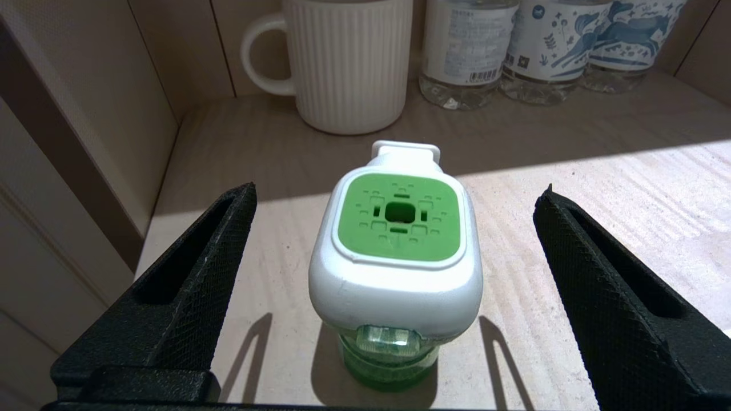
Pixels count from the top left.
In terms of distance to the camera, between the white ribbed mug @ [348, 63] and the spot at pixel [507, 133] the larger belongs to the spot at pixel [507, 133].
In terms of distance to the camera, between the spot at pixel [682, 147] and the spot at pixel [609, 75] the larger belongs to the spot at pixel [609, 75].
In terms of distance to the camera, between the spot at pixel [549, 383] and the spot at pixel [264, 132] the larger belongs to the spot at pixel [264, 132].
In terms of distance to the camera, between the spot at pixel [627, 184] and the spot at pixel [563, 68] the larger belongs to the spot at pixel [563, 68].
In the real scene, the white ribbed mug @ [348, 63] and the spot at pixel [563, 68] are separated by 17.4 cm, point to point.
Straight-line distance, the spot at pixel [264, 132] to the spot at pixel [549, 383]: 25.1 cm.
